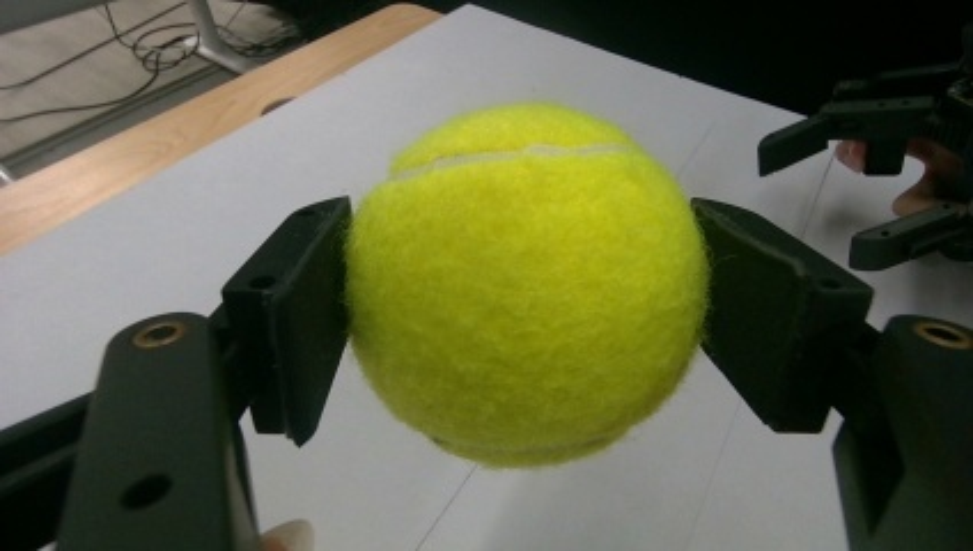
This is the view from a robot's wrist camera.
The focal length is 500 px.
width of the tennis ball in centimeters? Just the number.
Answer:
6.6
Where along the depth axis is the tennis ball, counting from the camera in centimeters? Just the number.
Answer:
7.7
